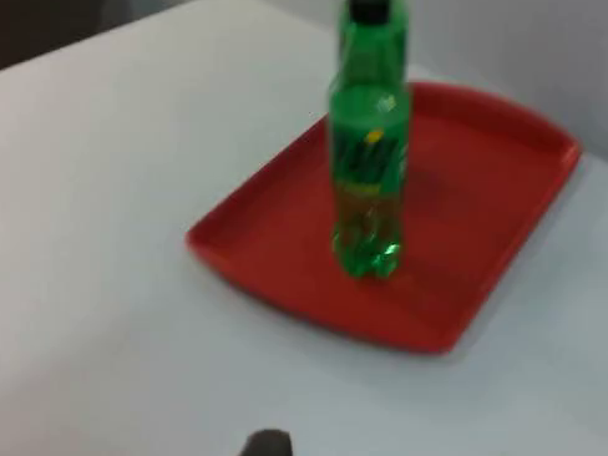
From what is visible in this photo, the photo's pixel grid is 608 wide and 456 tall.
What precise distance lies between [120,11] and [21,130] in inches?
23.08

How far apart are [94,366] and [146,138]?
31.5 cm

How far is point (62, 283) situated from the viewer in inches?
25.81

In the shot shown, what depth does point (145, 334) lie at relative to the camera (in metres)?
0.61

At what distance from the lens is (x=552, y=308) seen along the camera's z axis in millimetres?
615

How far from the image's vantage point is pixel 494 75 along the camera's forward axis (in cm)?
85.4

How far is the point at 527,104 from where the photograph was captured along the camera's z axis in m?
0.84

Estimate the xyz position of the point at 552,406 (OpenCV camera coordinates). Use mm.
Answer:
(179, 129, 539)

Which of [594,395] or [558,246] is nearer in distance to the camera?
[594,395]

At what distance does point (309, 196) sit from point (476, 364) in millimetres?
245

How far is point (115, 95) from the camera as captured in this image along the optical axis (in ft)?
2.94

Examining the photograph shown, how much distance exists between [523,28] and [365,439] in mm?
484

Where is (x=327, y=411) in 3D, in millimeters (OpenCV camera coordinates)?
(17, 133, 541)

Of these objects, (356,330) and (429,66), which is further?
(429,66)

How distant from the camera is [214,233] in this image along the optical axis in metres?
0.69

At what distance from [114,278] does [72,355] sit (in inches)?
3.44

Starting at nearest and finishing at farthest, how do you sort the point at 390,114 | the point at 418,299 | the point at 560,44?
the point at 390,114 → the point at 418,299 → the point at 560,44

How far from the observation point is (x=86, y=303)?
2.083ft

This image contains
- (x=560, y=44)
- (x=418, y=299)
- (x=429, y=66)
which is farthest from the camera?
(x=429, y=66)

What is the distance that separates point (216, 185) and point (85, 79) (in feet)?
0.90

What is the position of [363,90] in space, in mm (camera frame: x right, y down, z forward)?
(42, -97, 542)

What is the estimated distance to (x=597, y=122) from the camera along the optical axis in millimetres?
789

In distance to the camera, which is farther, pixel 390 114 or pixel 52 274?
pixel 52 274
